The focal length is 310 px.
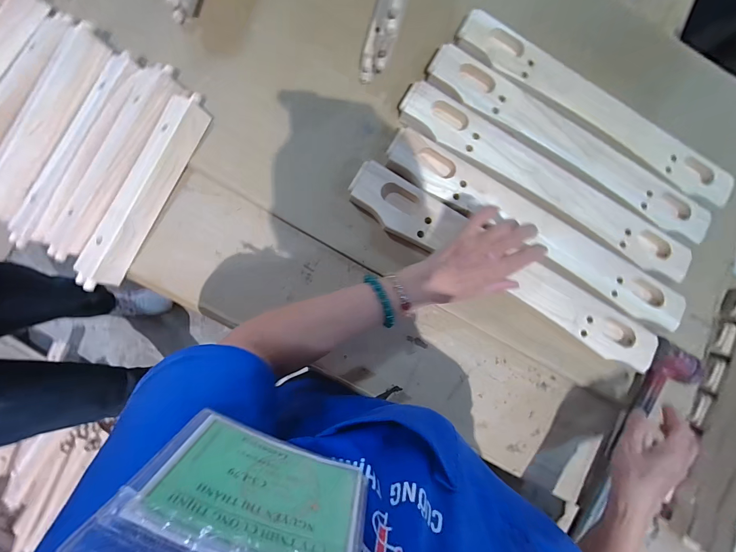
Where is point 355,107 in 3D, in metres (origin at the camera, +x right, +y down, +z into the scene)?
(-0.018, -0.245, 0.456)

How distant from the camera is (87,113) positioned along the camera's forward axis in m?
0.39

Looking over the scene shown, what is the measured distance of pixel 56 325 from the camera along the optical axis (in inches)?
42.19

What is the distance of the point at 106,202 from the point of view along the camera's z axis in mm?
387

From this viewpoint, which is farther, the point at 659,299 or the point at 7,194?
the point at 659,299

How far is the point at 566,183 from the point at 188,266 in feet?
1.77

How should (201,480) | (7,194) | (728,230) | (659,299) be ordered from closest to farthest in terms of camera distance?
(201,480), (7,194), (659,299), (728,230)

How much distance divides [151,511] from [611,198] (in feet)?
1.95

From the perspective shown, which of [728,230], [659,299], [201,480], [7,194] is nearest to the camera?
[201,480]

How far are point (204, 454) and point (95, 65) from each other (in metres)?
0.49

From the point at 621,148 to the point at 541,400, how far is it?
1.292 feet

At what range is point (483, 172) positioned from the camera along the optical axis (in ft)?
1.45

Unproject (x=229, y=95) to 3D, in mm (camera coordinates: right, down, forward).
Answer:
(-191, -249, 435)

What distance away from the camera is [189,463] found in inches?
5.78

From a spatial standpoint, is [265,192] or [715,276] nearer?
[265,192]

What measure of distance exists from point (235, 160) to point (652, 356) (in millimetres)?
628

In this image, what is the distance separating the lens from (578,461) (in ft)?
1.48

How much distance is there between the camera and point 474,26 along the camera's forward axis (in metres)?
0.46

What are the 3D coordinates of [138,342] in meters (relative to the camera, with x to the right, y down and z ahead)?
(-0.806, 0.232, 1.104)

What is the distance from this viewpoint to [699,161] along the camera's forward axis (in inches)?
19.18

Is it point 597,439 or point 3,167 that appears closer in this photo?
point 3,167

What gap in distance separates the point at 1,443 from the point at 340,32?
2.807 ft

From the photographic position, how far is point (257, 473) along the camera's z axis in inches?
6.07
